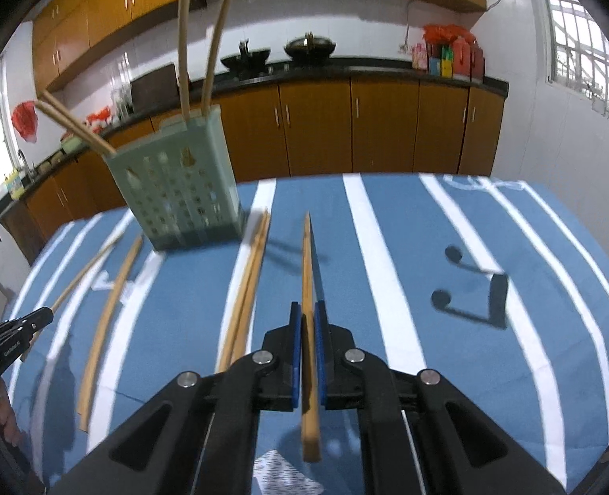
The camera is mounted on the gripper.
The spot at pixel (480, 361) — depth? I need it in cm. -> Around 14.3 cm
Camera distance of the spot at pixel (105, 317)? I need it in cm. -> Around 20.0 cm
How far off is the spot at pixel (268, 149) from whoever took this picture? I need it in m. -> Around 1.316 m
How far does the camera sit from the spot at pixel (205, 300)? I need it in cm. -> Around 22.0 cm
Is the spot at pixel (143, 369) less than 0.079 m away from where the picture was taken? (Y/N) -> N
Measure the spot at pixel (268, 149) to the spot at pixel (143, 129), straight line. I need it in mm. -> Around 807 mm
